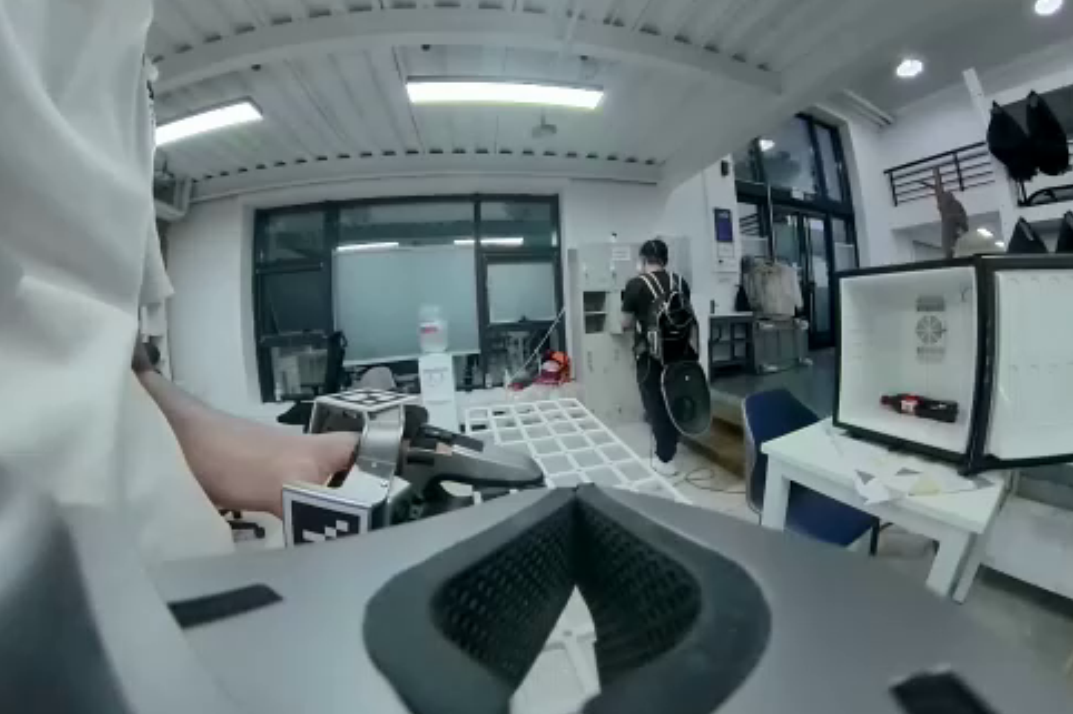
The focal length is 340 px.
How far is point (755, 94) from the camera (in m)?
2.028
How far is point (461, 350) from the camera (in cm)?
341.4
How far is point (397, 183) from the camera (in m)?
3.124
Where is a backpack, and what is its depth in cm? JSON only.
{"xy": [655, 316], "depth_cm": 197.9}
